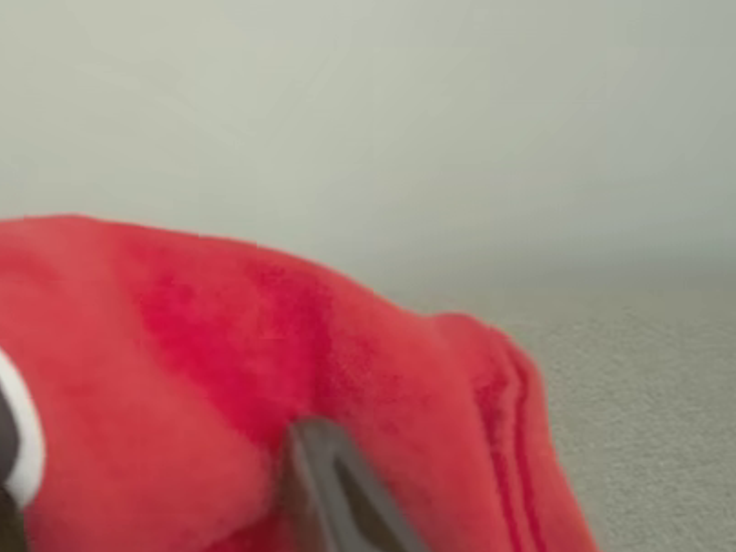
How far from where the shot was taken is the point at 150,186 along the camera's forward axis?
445 millimetres

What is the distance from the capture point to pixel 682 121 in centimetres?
53.9

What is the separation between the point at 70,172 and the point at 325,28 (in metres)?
0.134

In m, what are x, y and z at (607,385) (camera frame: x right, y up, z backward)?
(0.079, -0.038, -0.332)

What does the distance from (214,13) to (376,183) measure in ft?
0.424

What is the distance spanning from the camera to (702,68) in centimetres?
52.3

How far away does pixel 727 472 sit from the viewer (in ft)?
1.024

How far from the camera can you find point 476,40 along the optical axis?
0.466 m

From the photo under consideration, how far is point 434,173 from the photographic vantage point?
1.648ft

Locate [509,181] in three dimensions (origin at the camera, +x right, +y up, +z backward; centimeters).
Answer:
(7.1, 4.8, -52.3)

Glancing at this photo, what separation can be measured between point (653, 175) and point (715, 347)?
0.631 feet

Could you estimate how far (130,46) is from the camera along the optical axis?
40.1 centimetres

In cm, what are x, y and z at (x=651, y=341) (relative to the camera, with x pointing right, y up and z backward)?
(10.3, -2.6, -37.1)

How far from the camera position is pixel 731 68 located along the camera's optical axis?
530 millimetres

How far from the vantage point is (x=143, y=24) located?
39.8cm
